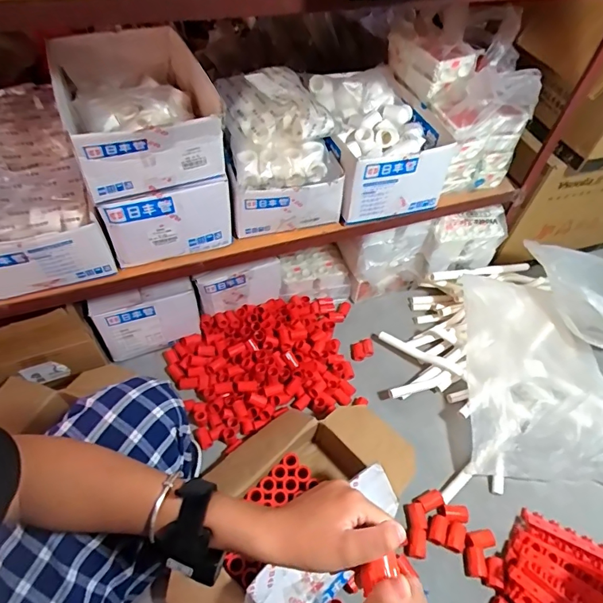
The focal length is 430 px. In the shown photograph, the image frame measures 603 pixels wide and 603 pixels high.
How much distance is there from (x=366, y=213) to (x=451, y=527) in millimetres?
601

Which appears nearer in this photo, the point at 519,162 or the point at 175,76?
the point at 175,76

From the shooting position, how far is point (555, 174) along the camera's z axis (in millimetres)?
972

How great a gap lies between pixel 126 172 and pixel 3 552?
45.8 cm

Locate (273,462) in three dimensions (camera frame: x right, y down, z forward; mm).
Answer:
(-51, 287, 765)

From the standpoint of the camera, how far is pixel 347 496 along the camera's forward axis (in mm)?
357

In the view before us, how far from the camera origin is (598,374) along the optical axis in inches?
37.11

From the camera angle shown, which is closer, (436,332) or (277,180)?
(277,180)

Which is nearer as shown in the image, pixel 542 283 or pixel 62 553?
pixel 62 553

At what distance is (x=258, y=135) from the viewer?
0.693 meters

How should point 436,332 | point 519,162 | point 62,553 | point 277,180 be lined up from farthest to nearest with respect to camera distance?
1. point 436,332
2. point 519,162
3. point 277,180
4. point 62,553

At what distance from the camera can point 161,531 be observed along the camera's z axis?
13.55 inches

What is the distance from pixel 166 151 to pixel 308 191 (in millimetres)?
243

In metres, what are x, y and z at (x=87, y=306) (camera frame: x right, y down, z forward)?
(-0.422, 0.010, 0.846)

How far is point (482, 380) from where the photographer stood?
90.9 cm

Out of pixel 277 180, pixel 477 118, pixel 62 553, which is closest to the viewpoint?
pixel 62 553

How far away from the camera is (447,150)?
771 millimetres

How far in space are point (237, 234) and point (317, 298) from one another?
37.5 cm

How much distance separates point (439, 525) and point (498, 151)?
2.422 feet

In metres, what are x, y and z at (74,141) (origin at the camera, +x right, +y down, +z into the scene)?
(-0.279, -0.197, 0.529)

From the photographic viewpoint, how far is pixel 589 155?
2.916 feet

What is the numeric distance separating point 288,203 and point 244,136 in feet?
0.423

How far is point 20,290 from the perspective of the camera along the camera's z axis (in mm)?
676
